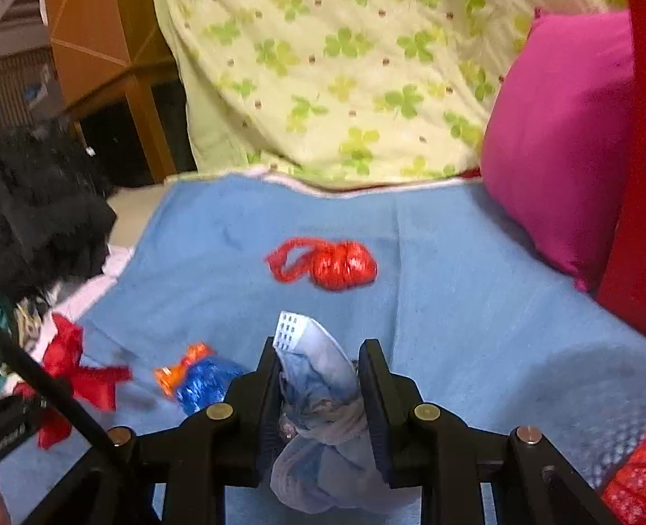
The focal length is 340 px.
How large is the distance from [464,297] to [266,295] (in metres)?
0.246

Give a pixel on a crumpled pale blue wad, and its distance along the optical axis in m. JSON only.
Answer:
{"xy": [318, 443], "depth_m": 0.114}

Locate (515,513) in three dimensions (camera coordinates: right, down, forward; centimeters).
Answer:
(3.9, 5.1, 4.6)

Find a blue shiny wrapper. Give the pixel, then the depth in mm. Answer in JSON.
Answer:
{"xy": [202, 381], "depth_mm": 249}

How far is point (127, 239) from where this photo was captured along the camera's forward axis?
0.718 m

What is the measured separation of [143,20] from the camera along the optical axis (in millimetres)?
776

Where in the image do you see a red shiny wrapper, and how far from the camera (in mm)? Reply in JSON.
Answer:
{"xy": [329, 261], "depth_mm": 398}

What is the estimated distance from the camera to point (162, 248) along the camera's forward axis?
2.025 ft

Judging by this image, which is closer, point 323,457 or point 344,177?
point 323,457

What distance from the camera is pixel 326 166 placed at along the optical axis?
79.2cm

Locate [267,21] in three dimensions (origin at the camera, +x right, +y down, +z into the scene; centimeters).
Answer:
(-15.7, -68.7, 79.1)

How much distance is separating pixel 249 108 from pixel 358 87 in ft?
0.965

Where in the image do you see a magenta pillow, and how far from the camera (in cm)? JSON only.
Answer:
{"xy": [559, 142], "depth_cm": 29.9}

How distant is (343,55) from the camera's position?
799 millimetres

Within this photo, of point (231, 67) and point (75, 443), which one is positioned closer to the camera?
point (75, 443)

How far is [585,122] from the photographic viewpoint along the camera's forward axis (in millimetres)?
262

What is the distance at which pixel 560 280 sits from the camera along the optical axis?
329 millimetres

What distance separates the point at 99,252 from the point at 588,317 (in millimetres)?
900

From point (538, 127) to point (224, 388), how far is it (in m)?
0.437

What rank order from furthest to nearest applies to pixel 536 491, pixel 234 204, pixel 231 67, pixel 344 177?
pixel 231 67 > pixel 344 177 > pixel 234 204 > pixel 536 491

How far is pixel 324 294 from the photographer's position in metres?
0.414
